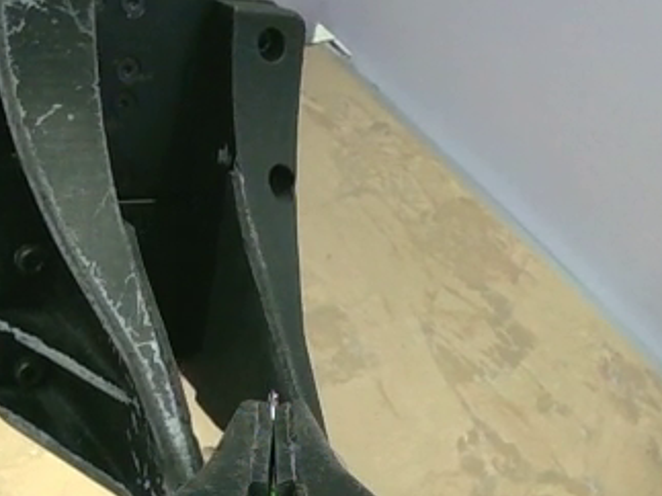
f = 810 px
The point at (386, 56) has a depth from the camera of 91 cm.
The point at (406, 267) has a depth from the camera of 71 cm.
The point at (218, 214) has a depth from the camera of 19 cm.
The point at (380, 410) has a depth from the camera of 60 cm.
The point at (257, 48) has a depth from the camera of 19 cm.
